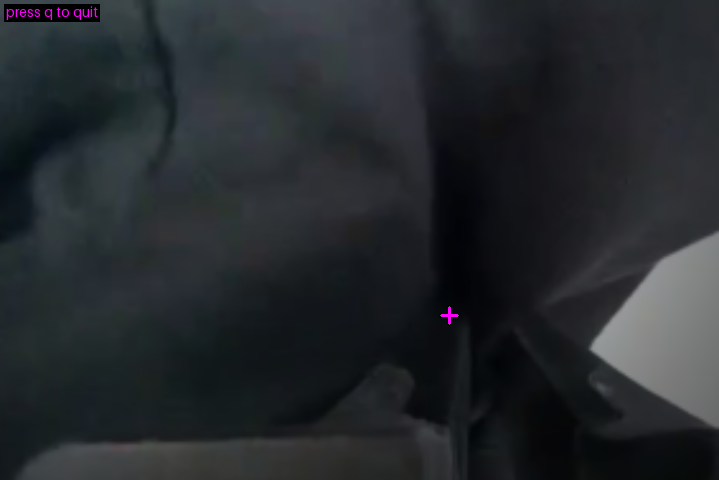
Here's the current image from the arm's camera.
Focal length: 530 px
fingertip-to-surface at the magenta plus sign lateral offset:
0.7 centimetres left
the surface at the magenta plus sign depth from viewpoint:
9.8 centimetres
